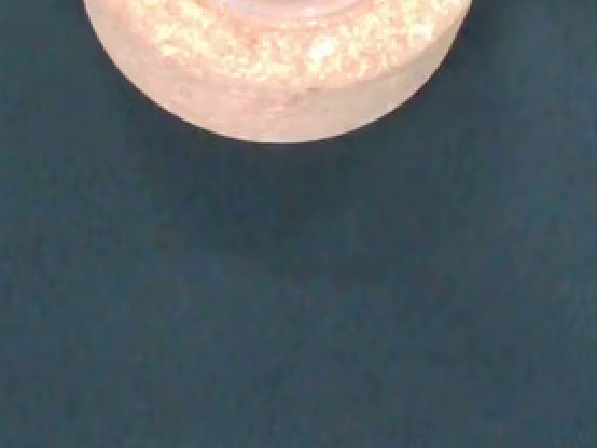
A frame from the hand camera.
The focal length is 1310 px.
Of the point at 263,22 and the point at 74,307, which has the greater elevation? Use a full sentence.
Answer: The one that's higher is the point at 263,22.
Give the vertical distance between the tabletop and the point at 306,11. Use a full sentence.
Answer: Measured up from the tabletop, the point at 306,11 is at 0.030 m.
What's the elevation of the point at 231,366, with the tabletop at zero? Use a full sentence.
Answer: The point at 231,366 is 0.000 m above the tabletop.
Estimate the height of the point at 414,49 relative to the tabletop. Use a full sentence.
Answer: Measured up from the tabletop, the point at 414,49 is at 0.028 m.
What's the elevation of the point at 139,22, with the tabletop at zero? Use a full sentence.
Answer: Measured up from the tabletop, the point at 139,22 is at 0.029 m.
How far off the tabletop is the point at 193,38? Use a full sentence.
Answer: The point at 193,38 is 0.030 m above the tabletop.
